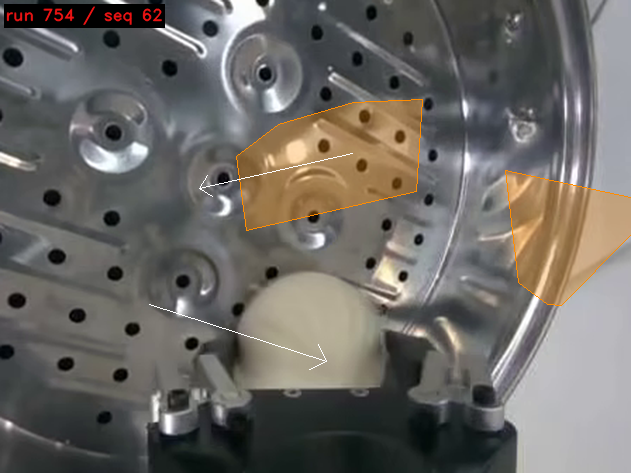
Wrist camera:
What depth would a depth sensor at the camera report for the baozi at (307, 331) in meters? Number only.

0.224

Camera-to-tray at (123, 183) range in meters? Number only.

0.195

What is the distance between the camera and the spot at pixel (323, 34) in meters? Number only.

0.220

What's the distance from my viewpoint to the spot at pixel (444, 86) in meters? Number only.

0.251

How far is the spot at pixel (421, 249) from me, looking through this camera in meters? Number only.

0.266

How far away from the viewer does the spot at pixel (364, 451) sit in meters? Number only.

0.129

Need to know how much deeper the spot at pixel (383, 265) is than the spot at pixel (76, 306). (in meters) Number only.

0.062

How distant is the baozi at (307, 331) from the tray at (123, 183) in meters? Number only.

0.108

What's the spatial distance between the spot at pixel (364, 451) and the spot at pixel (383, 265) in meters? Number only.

0.140

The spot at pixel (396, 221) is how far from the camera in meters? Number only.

0.258

